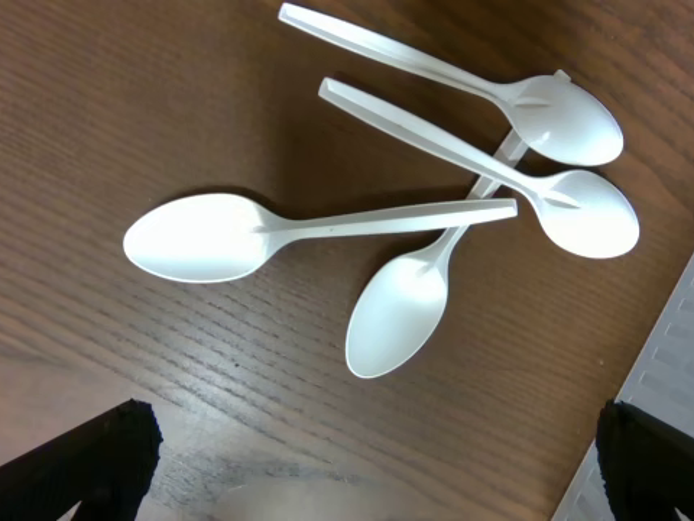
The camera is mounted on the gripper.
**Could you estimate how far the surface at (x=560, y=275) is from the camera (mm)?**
224 millimetres

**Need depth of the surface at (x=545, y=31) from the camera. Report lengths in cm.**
21.2 centimetres

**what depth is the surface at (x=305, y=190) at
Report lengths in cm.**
21.2 centimetres

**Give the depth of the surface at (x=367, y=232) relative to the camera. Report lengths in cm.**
20.7 centimetres

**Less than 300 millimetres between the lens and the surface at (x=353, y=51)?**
yep

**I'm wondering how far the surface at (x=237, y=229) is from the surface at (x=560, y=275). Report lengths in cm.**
15.3 centimetres

